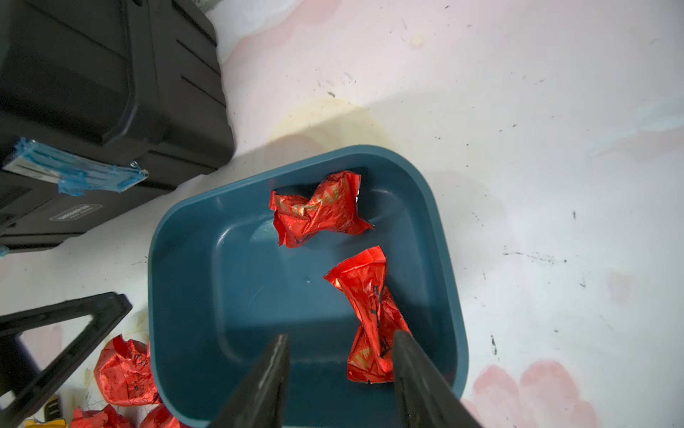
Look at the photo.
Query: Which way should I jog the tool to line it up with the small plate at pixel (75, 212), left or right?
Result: Left.
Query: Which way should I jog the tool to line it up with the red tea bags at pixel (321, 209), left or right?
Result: Left.
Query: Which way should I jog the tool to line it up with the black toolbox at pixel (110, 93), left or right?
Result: Left.
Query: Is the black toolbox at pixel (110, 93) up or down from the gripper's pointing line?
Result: Up.
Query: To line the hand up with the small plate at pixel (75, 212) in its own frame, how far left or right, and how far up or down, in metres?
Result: Left 0.308 metres / down 0.039 metres.
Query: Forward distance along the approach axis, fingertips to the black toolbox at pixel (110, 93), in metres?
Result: Approx. 0.111 metres.
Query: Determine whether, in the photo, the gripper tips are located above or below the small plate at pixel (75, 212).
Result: Below.
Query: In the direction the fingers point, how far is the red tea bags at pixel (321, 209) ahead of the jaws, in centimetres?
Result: Approx. 9.5 centimetres.
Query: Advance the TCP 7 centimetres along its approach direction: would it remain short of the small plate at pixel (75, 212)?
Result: Yes.
